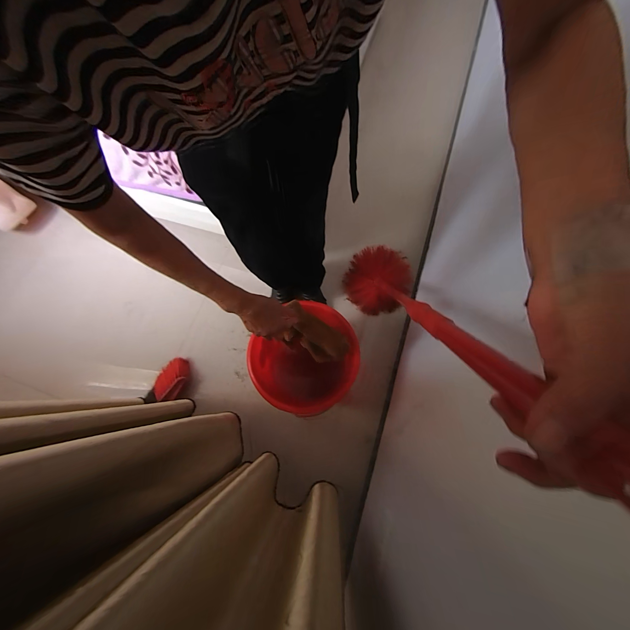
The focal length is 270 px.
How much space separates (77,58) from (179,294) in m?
1.069

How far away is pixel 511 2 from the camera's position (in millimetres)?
183

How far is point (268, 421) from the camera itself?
3.017 ft

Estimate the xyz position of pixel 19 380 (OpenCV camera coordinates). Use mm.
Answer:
(-1273, 284, 1152)

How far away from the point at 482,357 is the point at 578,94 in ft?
0.596

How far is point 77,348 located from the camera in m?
1.420

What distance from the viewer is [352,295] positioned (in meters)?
1.062

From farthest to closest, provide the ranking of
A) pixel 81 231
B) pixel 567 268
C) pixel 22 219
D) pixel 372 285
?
pixel 81 231 > pixel 22 219 > pixel 372 285 > pixel 567 268

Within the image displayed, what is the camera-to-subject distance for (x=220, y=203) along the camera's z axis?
0.520 meters

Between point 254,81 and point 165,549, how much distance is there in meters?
0.488

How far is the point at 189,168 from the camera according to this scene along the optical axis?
487mm

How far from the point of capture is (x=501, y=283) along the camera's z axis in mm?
603

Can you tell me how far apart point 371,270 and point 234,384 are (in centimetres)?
66.8

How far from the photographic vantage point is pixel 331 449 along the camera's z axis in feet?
2.900

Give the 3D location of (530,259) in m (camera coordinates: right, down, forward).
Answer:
(0.144, -0.037, 0.178)

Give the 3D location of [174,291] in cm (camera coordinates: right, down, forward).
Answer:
(-61.0, -10.1, 116.5)

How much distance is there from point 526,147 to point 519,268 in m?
0.453

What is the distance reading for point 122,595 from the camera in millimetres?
232

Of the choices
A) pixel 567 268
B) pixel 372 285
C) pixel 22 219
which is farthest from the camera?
pixel 22 219

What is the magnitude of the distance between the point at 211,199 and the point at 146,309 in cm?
85.4

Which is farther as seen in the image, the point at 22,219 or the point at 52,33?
the point at 22,219

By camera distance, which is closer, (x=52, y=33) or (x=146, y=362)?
(x=52, y=33)
